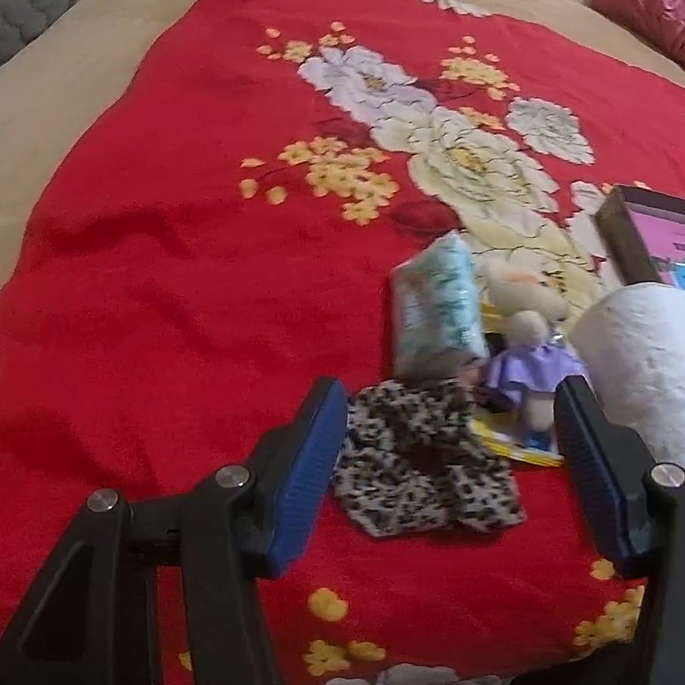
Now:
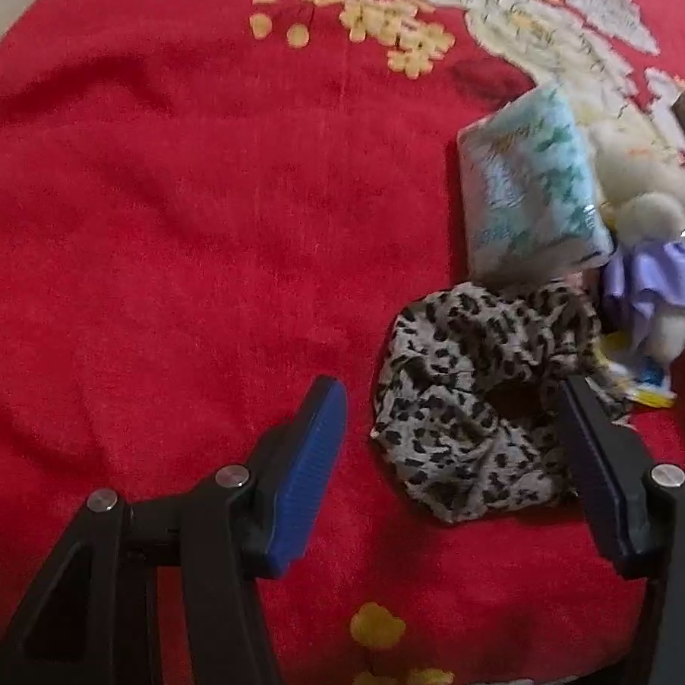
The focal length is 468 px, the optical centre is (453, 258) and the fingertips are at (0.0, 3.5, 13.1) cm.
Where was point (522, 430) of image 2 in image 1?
[428, 477]
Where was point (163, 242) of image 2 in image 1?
[187, 350]
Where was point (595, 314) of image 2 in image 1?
[472, 399]
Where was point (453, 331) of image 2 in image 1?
[380, 412]
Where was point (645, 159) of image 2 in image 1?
[523, 284]
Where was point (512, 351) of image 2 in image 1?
[415, 425]
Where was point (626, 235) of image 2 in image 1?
[510, 340]
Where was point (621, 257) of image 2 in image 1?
[501, 358]
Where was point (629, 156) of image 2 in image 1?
[511, 283]
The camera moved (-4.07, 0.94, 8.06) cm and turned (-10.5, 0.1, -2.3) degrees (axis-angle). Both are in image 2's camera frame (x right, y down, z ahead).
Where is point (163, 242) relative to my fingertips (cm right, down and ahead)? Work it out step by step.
Same point in image 1: (187, 350)
Lens distortion: too large to triangulate
Estimated depth ≈ 13.9 cm
Right of the camera ≈ -10.0 cm
Down from the camera ≈ -0.6 cm
From the fingertips = (right, down, depth) − fingertips = (-10.0, -0.6, 13.9) − (0.0, 3.5, 13.1) = (-10.0, -4.1, 0.8) cm
Between the fingers? no
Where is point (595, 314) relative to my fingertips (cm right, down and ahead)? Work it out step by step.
Same point in image 1: (472, 399)
Lens distortion: small
Without the rotation = (472, 399) rotated by (10.5, -0.1, 2.3) degrees = (467, 310)
Shift in x = 467 − 595 = -128 px
Pixels from centre = 467 − 453 = 14 px
Depth = (focal length × move right − pixels from centre × move ahead) ÷ shift = (468 × (-4.07) − 14 × 8.06) ÷ (-128) = (-1904.76 − 112.84) ÷ (-128) = -2017.6 ÷ (-128) = 15.8 cm
Right of the camera = (x − centre x) × depth ÷ focal length = (595 − 453) × 15.8 ÷ 468 = 4.8 cm
Down from the camera = (y − centre y) × depth ÷ focal length = (314 − 258) × 15.8 ÷ 468 = 1.9 cm
From the fingertips = (right, down, depth) − fingertips = (4.8, 1.9, 15.8) − (0.0, 3.5, 13.1) = (4.8, -1.6, 2.7) cm
Between the fingers? no
